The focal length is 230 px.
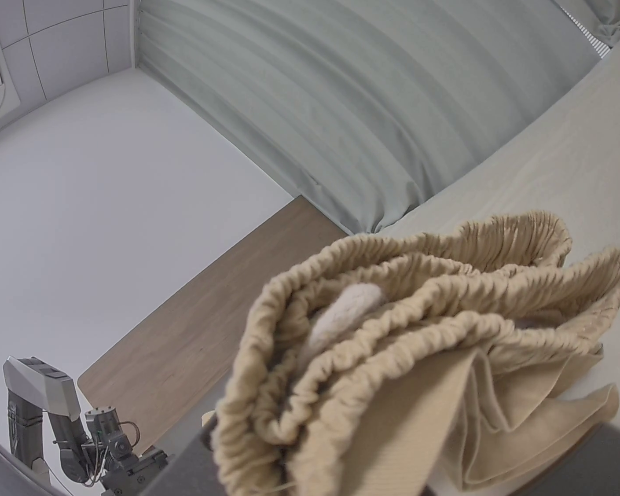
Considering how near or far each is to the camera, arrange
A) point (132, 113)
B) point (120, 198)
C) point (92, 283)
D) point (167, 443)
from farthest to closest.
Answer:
point (132, 113) > point (120, 198) > point (92, 283) > point (167, 443)

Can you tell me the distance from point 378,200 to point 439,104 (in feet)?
1.737

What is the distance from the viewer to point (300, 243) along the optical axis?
4.034 feet

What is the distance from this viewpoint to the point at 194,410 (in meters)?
0.700

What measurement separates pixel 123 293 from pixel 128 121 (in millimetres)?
1214

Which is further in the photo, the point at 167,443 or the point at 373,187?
the point at 373,187

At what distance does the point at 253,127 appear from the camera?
1249 millimetres

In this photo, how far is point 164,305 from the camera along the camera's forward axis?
0.836m

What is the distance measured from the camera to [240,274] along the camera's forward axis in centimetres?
102.8

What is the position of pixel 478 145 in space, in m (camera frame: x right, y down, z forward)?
(0.650, -0.383, 0.726)

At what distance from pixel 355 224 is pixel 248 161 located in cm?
78.8

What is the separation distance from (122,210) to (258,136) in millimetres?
882

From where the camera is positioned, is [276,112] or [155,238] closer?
[155,238]

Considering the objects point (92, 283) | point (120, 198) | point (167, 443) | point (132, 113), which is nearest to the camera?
point (167, 443)

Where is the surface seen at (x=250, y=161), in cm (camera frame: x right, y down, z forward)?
(-38.2, -56.8, 140.6)

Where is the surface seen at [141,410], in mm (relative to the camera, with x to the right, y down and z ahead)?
(-625, 626, 613)

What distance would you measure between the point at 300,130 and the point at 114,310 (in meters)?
1.249

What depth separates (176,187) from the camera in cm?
111.9

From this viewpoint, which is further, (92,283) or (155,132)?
(155,132)

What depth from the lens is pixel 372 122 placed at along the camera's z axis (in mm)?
908

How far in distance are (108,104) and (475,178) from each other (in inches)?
89.49

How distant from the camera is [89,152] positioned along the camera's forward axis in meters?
0.957

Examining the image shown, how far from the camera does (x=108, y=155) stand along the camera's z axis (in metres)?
1.011
